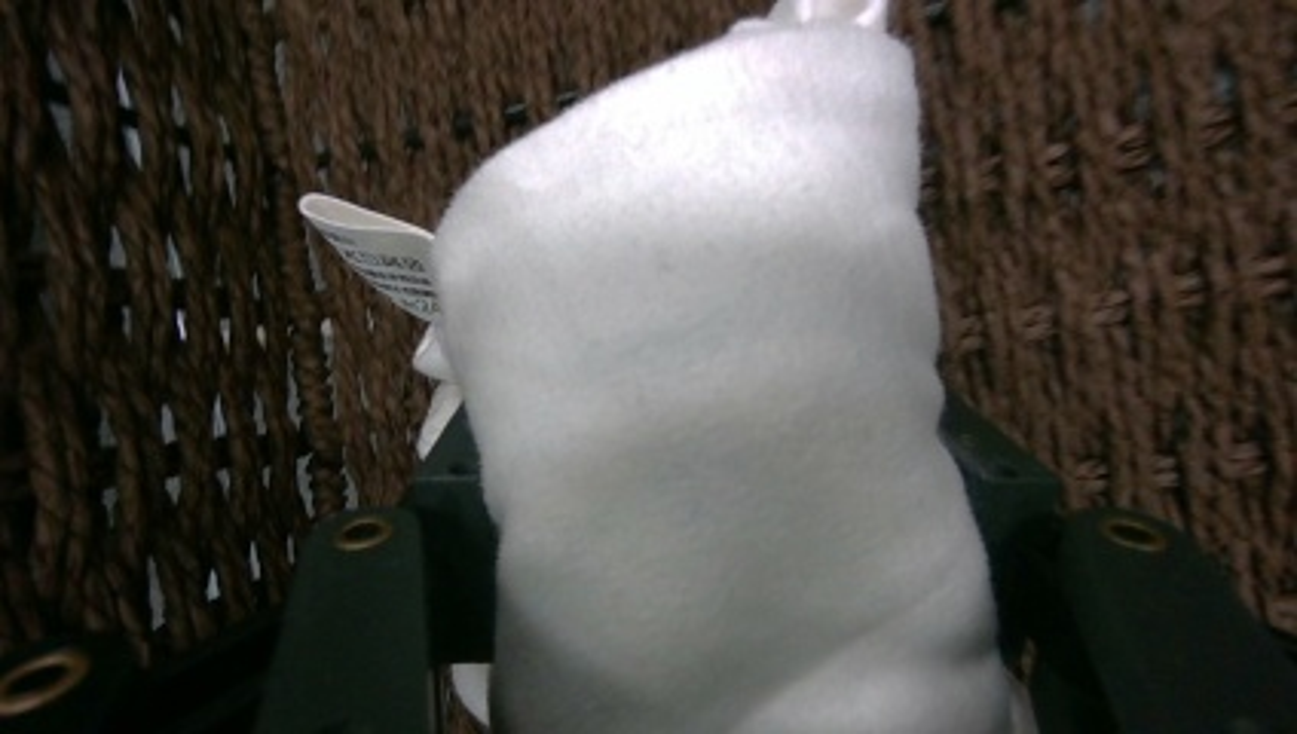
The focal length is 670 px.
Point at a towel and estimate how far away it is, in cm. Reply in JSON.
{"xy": [683, 337], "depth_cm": 5.8}
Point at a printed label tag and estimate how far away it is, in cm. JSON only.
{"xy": [383, 246], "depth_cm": 9.6}
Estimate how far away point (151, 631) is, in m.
0.093
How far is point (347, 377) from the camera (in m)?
0.129
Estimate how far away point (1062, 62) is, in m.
0.104
